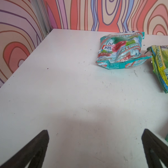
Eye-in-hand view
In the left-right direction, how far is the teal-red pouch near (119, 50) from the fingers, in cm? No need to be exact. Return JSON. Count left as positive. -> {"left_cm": -7}
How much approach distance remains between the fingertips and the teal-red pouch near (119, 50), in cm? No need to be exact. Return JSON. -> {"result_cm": 18}
